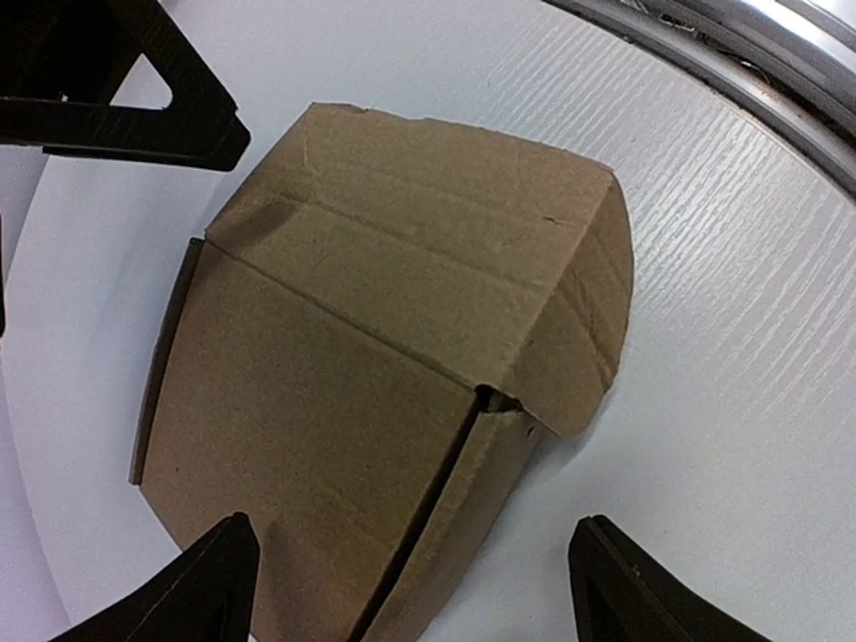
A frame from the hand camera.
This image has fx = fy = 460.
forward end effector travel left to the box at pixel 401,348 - 0.7 inches.
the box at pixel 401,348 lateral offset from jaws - Left by 0.1 inches.
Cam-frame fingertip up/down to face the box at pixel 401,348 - Up.
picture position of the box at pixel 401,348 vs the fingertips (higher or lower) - Higher.
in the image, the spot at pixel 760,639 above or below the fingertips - Below.
